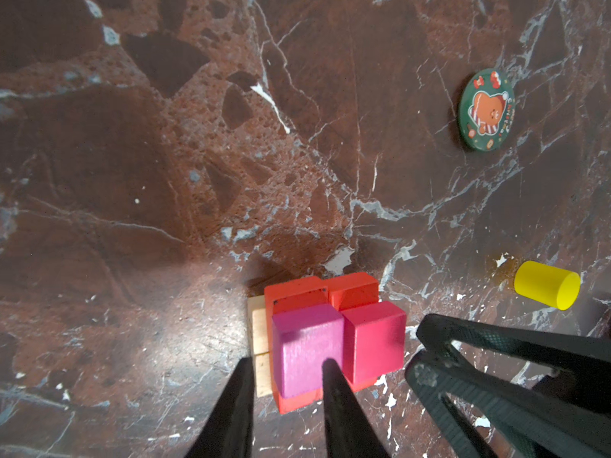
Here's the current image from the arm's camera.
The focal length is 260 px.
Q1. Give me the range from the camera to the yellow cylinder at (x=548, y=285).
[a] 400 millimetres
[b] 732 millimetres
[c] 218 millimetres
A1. c

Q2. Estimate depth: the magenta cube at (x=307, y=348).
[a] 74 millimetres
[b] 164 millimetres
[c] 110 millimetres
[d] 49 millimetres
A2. c

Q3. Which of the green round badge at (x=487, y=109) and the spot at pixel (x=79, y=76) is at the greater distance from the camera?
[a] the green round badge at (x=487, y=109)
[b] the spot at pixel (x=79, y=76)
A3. a

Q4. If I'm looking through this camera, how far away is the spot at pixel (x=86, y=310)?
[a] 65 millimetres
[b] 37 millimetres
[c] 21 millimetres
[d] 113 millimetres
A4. d

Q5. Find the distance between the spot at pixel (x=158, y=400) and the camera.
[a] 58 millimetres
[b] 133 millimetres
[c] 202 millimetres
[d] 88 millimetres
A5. b

